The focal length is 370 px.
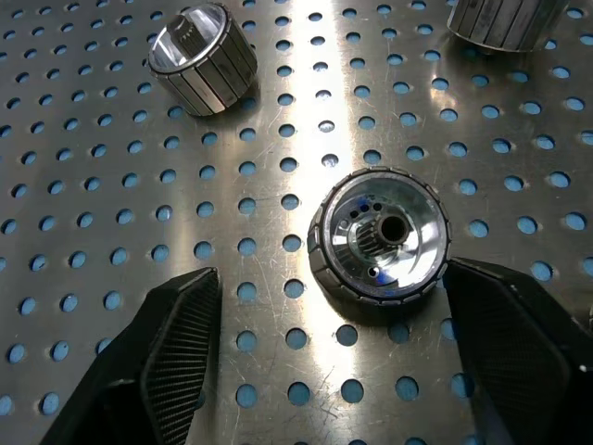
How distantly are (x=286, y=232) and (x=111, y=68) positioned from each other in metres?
0.12

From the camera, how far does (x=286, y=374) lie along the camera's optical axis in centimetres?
10.4

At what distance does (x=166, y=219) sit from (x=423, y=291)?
8.7 centimetres

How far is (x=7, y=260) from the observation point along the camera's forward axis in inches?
5.01

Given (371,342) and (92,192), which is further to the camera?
(92,192)

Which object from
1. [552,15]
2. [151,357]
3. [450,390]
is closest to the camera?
[151,357]

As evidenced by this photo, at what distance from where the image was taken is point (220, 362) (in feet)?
0.35

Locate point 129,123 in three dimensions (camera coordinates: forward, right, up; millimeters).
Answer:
(145, -67, 41)

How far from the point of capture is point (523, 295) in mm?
72

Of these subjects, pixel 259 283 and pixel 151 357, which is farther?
pixel 259 283

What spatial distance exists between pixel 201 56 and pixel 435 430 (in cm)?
13.2

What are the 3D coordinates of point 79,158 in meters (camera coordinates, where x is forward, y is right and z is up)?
(0.141, -0.085, 0.026)

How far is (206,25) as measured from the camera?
126mm

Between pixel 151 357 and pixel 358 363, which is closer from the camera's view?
pixel 151 357

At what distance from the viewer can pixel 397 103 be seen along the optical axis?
0.14 m

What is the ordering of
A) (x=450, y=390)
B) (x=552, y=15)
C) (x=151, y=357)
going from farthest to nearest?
(x=552, y=15)
(x=450, y=390)
(x=151, y=357)

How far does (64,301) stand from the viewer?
120 mm

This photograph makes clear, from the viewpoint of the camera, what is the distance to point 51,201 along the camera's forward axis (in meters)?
0.14

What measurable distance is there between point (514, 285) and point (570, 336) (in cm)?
1.4

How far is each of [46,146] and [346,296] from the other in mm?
133

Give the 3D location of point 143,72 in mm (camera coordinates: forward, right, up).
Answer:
(155, -66, 66)

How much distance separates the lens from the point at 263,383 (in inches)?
4.09

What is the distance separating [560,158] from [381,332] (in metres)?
0.08
